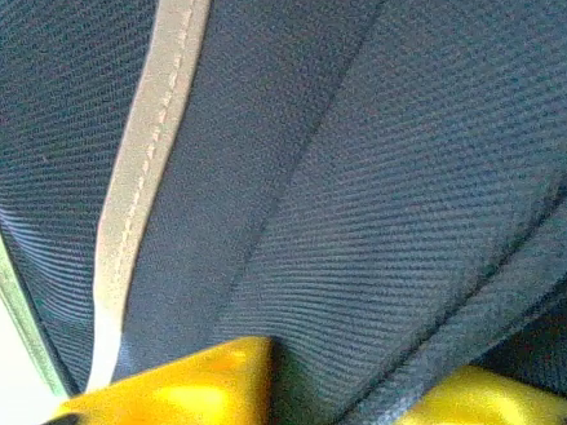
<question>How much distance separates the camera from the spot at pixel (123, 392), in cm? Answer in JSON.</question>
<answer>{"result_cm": 7.4}</answer>
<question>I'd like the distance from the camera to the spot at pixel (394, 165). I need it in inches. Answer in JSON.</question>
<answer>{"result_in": 2.9}</answer>
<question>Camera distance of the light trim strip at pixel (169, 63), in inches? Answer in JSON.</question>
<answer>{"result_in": 4.3}</answer>
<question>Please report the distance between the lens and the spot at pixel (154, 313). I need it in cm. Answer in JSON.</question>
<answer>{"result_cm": 13.1}</answer>
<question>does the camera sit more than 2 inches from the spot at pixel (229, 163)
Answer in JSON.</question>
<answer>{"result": true}</answer>
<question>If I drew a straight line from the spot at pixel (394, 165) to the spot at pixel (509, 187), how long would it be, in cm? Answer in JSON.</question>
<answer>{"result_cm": 1.8}</answer>
